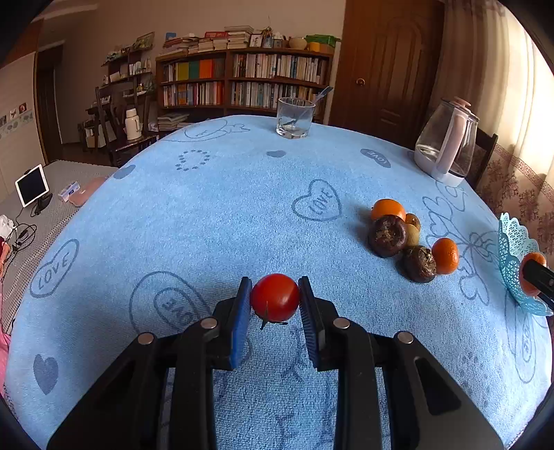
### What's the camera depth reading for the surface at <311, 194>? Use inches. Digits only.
10.0

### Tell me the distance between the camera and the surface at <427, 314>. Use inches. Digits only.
5.8

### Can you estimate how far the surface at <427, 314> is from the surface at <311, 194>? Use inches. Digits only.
7.4

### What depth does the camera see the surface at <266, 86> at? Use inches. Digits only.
56.5

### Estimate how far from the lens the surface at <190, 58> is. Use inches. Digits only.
53.6

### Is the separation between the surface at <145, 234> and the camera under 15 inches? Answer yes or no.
Yes

